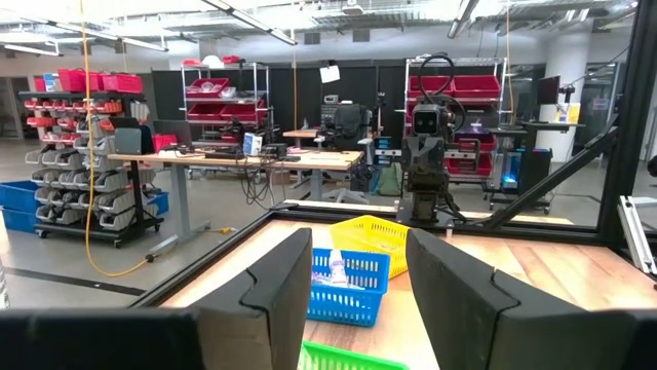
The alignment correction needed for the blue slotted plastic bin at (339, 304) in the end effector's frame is 0.1 centimeters to the left and 21.8 centimeters down.
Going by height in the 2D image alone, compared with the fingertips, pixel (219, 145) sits higher.
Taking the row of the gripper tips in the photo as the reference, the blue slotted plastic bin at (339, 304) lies below it.
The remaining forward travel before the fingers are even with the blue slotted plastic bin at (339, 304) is 23.8 centimeters.
